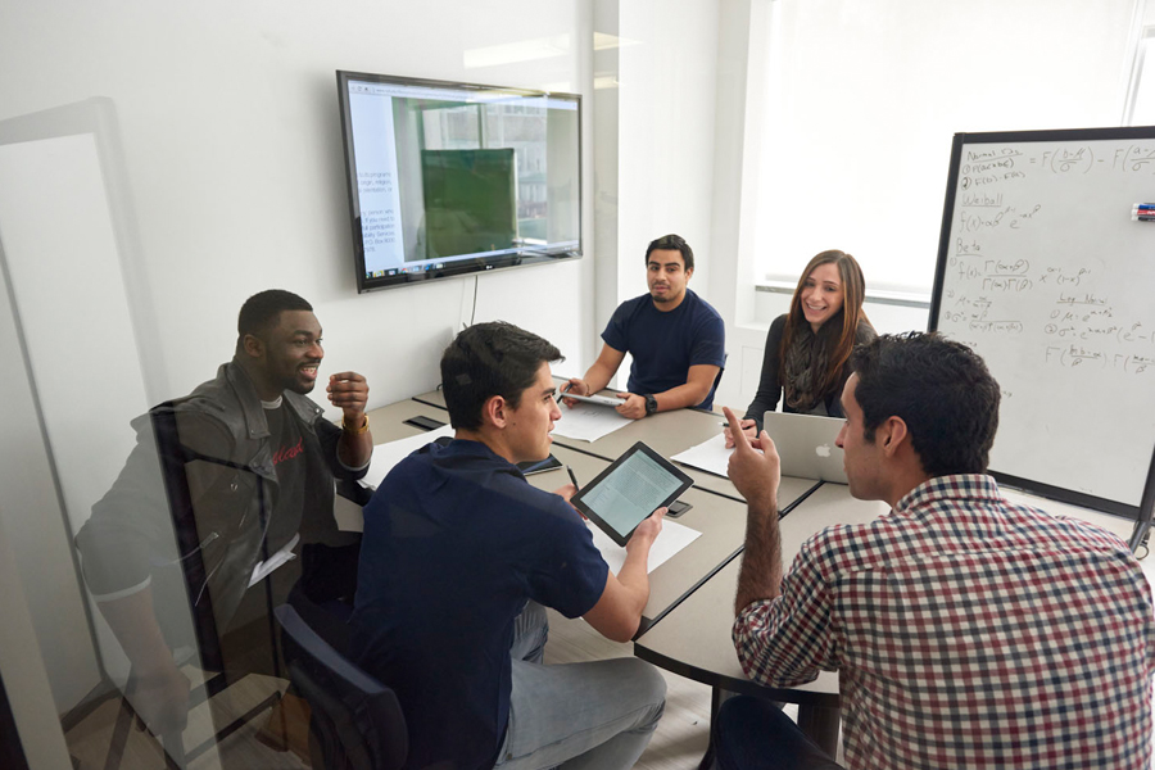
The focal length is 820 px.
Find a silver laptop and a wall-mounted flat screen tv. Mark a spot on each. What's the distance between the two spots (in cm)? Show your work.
Silver laptop: at (807, 445), depth ≈ 211.0 cm
Wall-mounted flat screen tv: at (457, 176), depth ≈ 286.1 cm
Difference across the image ≈ 133.6 cm
Depth difference = 286.1 - 211.0 = 75.1 cm
Straight-line distance = √(difference across the image² + depth difference²) = √(133.6² + 75.1²) = 153.3 cm
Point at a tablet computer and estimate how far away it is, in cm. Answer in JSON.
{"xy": [630, 492], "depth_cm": 183.3}
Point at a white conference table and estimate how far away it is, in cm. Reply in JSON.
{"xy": [714, 620], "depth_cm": 156.6}
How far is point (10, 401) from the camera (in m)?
0.876
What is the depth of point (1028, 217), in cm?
293.4
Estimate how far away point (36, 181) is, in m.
0.917
